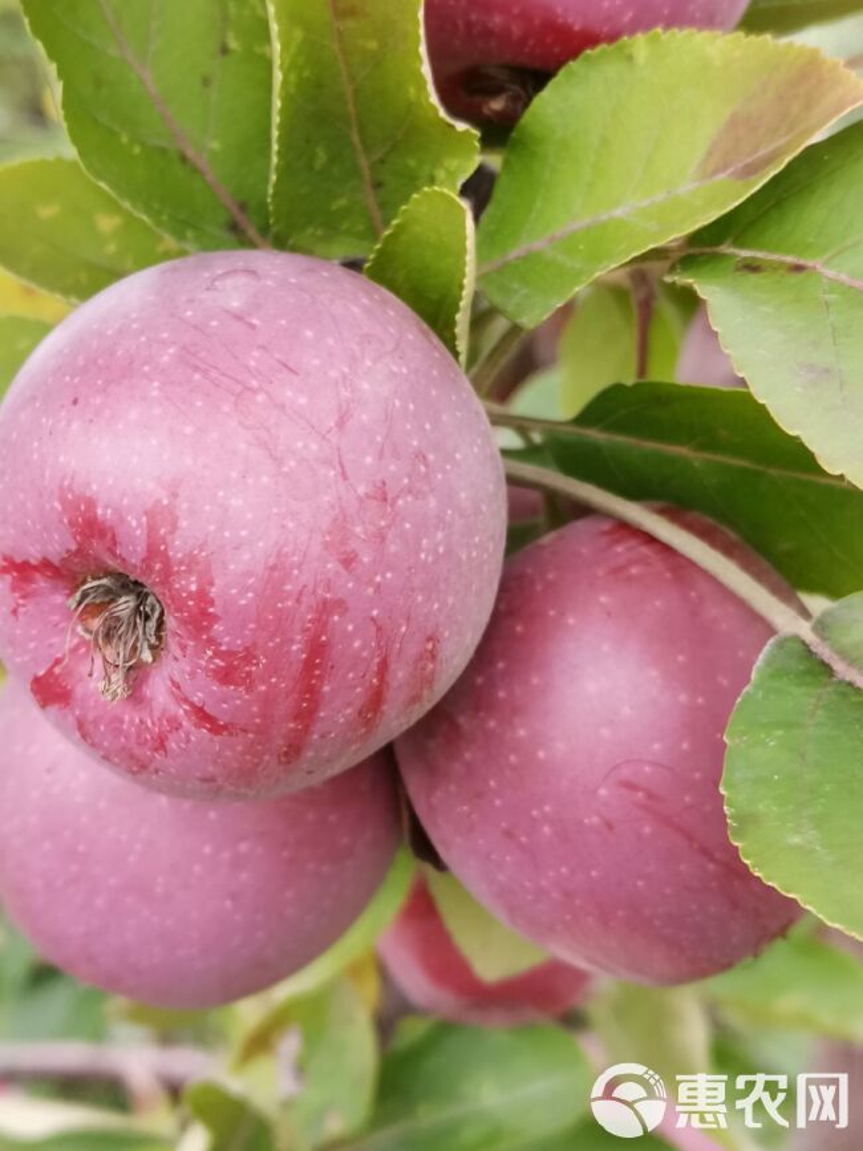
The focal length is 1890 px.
* **the small apple in background at column 603, row 756 major axis length:** 6.9 cm.
* **the small apple in background at column 603, row 756 depth estimate:** 27.8 cm.
* **viewer distance to the green leaf at column 645, row 154:** 27.0 cm.
